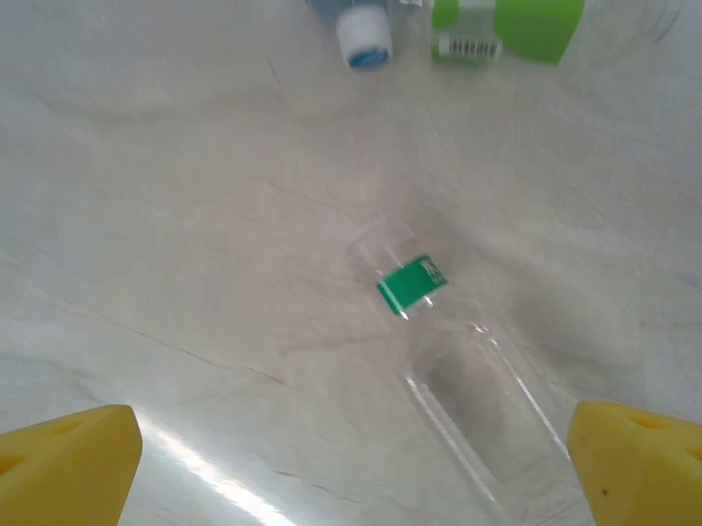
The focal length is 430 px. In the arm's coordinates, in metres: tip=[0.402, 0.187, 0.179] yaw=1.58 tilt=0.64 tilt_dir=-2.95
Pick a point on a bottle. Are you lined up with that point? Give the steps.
Bottle: at (362, 21)
Going straight down, the gripper lands at: (389, 369)
Gap right in the picture ≈ -0.007 m
Gap up in the picture ≈ 0.191 m
Picture right, in the arm's axes = (cos(yaw), sin(yaw)) = (cos(1.58), sin(1.58)) = (-0.009, 1.000)
Picture up, in the arm's axes = (-sin(yaw), cos(yaw)) = (-1.000, -0.009)
Move = gap right * picture right + gap up * picture up = -0.007 * (-0.009, 1.000) + 0.191 * (-1.000, -0.009) = (-0.191, -0.009) m
Goal = tip + move = (0.402, 0.187) + (-0.191, -0.009) = (0.211, 0.178) m
Length of the move = sqrt((-0.191)^2 + (-0.009)^2) = 0.191 m
Lined up (within 0.02 m)? 0.191 >= 0.02, so no
